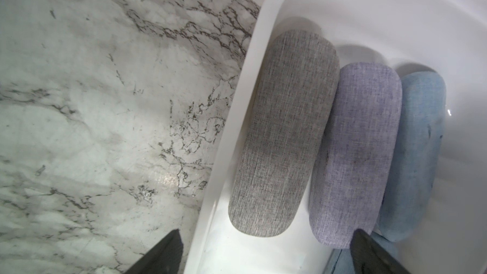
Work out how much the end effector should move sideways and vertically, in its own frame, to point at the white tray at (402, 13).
right 8.8 centimeters, up 10.0 centimeters

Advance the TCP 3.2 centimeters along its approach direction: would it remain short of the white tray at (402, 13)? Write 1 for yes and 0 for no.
1

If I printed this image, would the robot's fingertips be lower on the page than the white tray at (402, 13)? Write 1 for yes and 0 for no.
1

